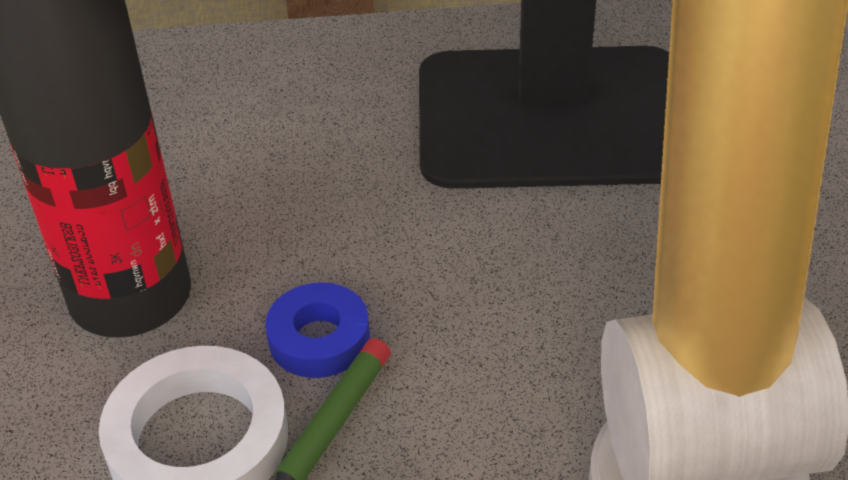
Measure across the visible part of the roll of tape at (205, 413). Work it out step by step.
Physical size: about 11.5 cm
Edge pixels: (102, 413), (285, 413)
Size in pixels = 285 - 102 = 183 px
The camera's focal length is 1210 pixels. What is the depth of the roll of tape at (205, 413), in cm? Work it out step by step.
Distance from the camera = focal length * physical size / size in pixels = 1210 * 11.5 / 183 = 76.0 cm
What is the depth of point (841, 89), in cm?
101.0
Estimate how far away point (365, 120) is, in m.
1.00
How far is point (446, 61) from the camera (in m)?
1.03
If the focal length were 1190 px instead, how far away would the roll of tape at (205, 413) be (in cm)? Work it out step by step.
Distance from the camera = focal length * physical size / size in pixels = 1190 * 11.5 / 183 = 74.8 cm
